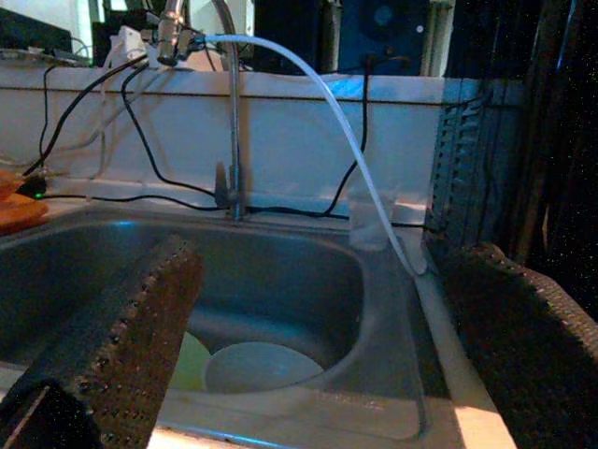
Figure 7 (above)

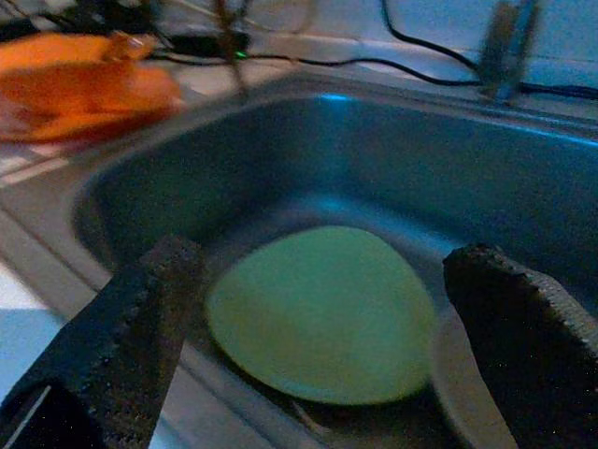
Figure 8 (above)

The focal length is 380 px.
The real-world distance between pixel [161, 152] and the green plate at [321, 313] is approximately 9 inches.
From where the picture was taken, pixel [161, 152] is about 14 inches away.
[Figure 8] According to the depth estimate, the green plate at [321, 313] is 15 inches from the camera.
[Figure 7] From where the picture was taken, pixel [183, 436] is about 8 inches away.
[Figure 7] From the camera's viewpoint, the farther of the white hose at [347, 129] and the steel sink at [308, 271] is the steel sink.
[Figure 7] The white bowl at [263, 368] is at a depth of 19 inches.
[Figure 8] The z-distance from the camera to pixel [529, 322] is 3 inches.
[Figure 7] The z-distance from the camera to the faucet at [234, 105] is 23 inches.
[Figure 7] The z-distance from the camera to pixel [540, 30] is 8 inches.
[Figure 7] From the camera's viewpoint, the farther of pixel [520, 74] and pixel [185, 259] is pixel [520, 74].
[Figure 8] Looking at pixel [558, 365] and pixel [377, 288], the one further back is pixel [377, 288].
